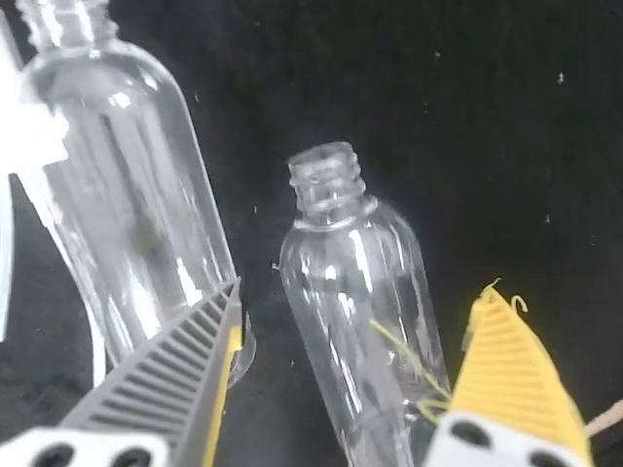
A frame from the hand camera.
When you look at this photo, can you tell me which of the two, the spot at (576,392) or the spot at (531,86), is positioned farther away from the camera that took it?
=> spot at (576,392)
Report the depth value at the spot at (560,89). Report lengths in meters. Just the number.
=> 0.139
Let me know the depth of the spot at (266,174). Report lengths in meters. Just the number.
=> 0.150
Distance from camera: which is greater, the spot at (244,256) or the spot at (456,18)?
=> spot at (244,256)
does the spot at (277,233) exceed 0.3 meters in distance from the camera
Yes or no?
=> no
